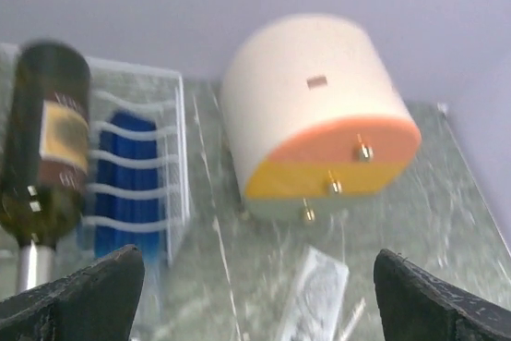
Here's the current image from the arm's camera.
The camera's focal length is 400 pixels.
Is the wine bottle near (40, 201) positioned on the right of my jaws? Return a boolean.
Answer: False
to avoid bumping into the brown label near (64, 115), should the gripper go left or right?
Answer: Right.
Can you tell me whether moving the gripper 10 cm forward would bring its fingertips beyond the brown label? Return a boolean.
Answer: False
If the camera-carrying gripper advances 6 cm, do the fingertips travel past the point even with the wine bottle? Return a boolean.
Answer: False
